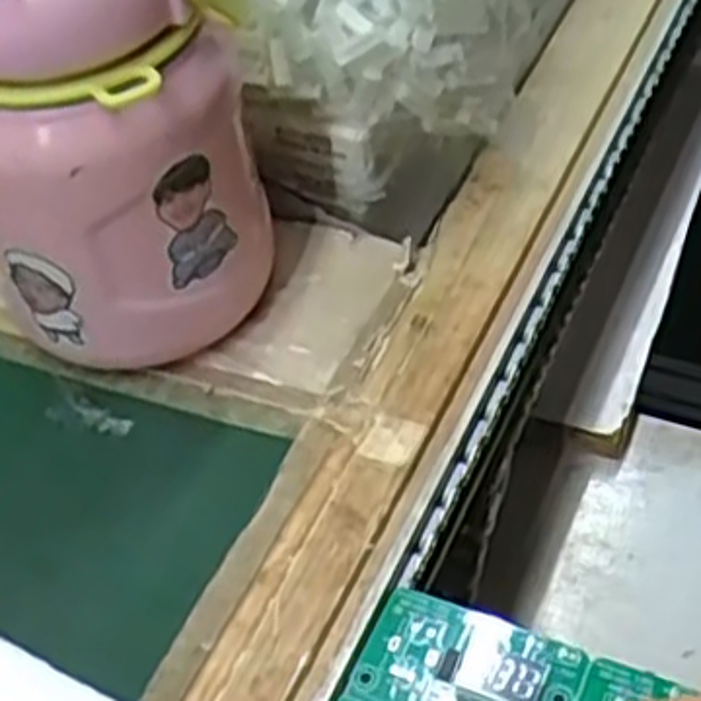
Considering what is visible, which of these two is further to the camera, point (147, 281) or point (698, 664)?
point (698, 664)

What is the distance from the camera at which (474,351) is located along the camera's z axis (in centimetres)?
40.9

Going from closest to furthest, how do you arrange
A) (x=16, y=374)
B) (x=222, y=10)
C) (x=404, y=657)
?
(x=404, y=657) < (x=222, y=10) < (x=16, y=374)

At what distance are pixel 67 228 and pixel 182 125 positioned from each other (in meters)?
0.048

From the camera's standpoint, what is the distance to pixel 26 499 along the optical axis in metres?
0.388

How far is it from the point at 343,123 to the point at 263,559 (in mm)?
185

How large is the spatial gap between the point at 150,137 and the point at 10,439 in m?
0.124

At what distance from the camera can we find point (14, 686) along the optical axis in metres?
0.280

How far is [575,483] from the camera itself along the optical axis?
50.4 centimetres

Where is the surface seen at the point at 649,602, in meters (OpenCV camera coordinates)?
(0.119, 0.100, 0.459)

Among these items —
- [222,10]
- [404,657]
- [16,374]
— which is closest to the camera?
[404,657]

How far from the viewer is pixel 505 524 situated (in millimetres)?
485

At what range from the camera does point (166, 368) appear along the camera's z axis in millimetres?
420

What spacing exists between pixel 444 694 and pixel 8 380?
7.85 inches

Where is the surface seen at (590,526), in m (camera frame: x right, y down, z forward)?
(0.101, 0.074, 0.487)

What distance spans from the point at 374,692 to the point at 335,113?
228 millimetres

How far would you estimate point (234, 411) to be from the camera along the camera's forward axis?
403 mm

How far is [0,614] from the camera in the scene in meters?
0.364

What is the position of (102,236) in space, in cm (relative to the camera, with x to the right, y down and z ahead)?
(-7.7, -3.5, 36.7)

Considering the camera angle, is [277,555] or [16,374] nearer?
[277,555]

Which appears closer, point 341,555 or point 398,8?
point 341,555

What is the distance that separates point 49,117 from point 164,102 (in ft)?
0.111

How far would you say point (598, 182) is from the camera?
47.7 cm
